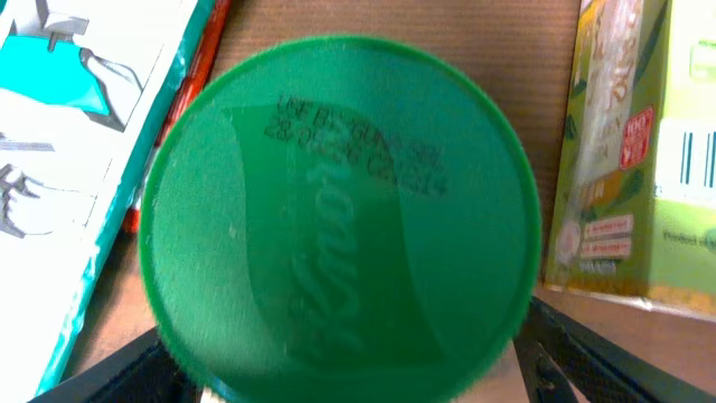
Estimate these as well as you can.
Mirror this picture across its vertical midline: is the package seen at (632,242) now right or left of centre?
left
With y pointing up, when moving the mouse from the package to the barcode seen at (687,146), is the vertical offset negative or positive?
positive
Pulling the package toward the side edge of the photo it's farthest from: left or right?
left
If you had to point to where the barcode is, would you point left or right of centre?
right
